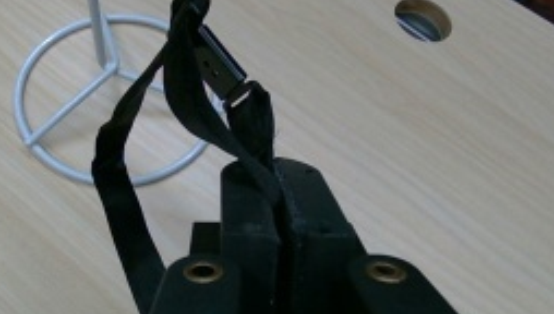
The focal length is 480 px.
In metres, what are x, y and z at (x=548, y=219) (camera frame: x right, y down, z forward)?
(0.183, 0.043, 0.343)

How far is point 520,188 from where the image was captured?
1.148 ft

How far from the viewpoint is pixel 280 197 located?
0.10 m

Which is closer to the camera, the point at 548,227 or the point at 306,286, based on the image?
the point at 306,286

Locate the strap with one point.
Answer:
(199, 79)

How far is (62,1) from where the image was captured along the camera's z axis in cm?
34.1

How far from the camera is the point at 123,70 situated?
32.1 cm

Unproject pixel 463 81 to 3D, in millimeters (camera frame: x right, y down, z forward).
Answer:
(142, -58, 386)

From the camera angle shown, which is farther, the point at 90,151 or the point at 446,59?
the point at 446,59

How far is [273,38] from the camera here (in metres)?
0.37

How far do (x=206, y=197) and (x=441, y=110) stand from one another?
19.1 cm

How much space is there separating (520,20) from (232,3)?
250 millimetres

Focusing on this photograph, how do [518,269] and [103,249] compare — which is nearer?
[103,249]

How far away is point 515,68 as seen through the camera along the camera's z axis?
15.92 inches

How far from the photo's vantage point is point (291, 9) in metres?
0.39

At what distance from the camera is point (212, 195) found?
0.30m

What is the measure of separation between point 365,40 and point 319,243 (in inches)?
12.98

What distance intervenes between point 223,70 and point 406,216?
23.5 cm
